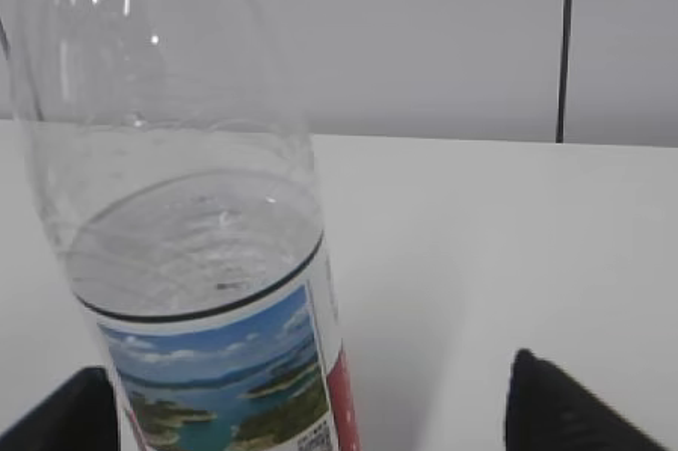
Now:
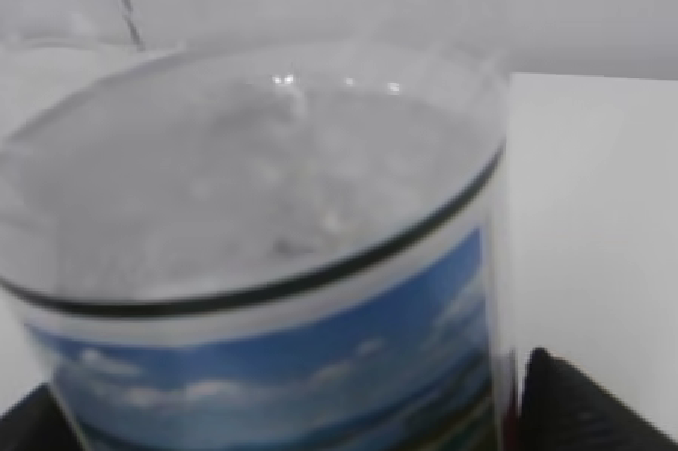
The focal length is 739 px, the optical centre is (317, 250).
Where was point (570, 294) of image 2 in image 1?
[375, 307]
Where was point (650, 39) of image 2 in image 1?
[435, 122]
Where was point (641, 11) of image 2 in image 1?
[426, 102]
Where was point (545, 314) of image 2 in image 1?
[360, 320]
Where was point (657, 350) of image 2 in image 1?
[425, 337]
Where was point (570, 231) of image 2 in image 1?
[377, 265]
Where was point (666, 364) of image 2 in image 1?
[429, 344]
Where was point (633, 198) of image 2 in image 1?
[417, 240]
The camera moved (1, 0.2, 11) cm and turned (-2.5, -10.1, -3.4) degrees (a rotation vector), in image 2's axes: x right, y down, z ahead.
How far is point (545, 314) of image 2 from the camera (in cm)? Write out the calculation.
Match in image 1: (360, 320)
Lens distortion: small
With the camera's turn undone = (360, 320) rotated by (2.5, 10.1, 3.4) degrees = (490, 295)
Parallax in x = 490 - 545 = -55 px
Pixels from centre = 490 - 317 = 173 px
Depth = (focal length · move right - pixels from centre · move ahead) / parallax = (739 · 1 - 173 · 11) / (-55) = (739 - 1903) / (-55) = -1164 / (-55) = 21.2 cm
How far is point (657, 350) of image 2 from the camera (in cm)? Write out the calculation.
Match in image 1: (425, 337)
Lens distortion: small
With the camera's turn undone = (425, 337) rotated by (2.5, 10.1, 3.4) degrees = (557, 318)
Parallax in x = 557 - 657 = -100 px
Pixels from centre = 557 - 317 = 240 px
Depth = (focal length · move right - pixels from centre · move ahead) / parallax = (739 · 1 - 240 · 11) / (-100) = (739 - 2640) / (-100) = -1901 / (-100) = 19.0 cm
